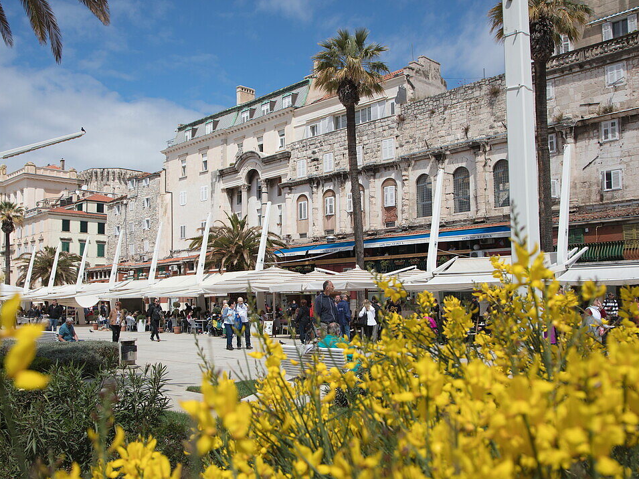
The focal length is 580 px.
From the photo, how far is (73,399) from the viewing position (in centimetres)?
589

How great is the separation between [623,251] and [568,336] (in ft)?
70.6

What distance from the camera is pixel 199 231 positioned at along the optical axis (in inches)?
1682

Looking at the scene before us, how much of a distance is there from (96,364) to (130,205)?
148 ft

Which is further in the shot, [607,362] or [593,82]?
[593,82]

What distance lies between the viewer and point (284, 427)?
2307 millimetres

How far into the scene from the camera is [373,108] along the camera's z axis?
32326mm

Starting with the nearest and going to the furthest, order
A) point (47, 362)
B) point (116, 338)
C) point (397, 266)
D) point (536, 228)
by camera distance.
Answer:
point (536, 228) → point (47, 362) → point (116, 338) → point (397, 266)

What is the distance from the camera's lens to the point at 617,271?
14577mm

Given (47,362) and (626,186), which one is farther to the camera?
(626,186)

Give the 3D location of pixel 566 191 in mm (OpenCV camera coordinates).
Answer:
(6778, -1315, 15672)

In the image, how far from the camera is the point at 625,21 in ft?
83.4

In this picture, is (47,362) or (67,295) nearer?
(47,362)

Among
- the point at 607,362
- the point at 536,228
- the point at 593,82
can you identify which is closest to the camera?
the point at 607,362

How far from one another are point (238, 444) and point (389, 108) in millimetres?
30916

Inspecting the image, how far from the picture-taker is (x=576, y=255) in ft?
50.5

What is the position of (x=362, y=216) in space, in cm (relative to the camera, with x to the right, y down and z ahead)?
(244, -130, 3235)

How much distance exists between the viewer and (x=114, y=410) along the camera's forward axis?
5.53 meters

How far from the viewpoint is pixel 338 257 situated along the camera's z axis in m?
32.5

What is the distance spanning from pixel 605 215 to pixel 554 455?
78.8 feet

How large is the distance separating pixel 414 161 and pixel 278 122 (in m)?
11.9

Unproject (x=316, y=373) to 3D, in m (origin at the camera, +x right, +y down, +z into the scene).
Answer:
(-0.01, 0.63, 2.73)

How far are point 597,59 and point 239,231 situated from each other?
61.9 ft
